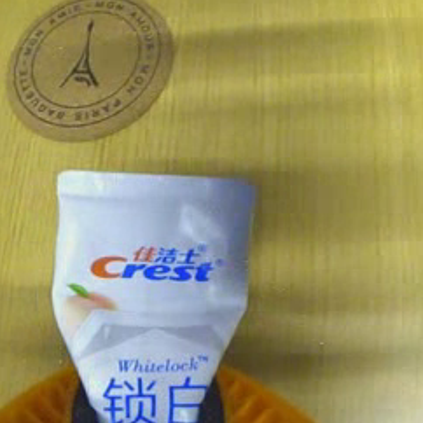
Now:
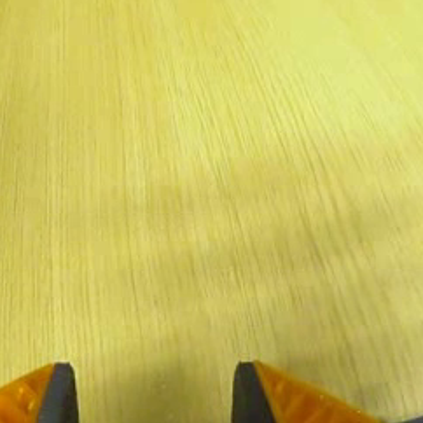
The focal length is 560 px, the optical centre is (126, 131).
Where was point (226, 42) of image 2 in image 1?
out of view
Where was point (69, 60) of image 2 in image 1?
out of view
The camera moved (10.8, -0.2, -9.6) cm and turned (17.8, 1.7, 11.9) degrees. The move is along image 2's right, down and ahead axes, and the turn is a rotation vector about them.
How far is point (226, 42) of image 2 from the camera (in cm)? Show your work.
Match in image 1: out of view, so can't triangulate
Depth ≈ 37.8 cm
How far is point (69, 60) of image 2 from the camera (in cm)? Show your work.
Match in image 1: out of view, so can't triangulate
Depth ≈ 43.9 cm
